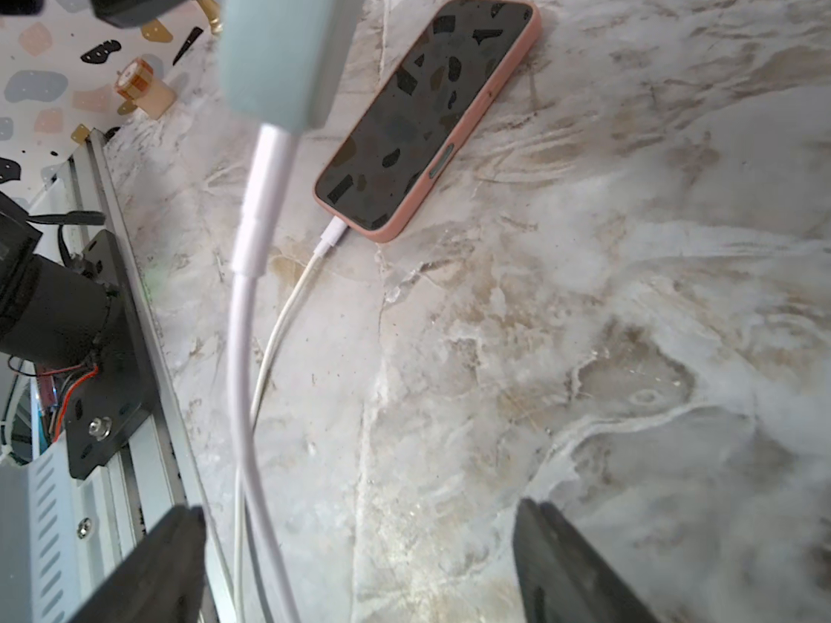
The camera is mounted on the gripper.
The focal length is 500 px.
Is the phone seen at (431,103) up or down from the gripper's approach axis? Move up.
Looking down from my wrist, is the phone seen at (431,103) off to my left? No.
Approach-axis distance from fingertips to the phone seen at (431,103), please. I'd say 21.8 centimeters.
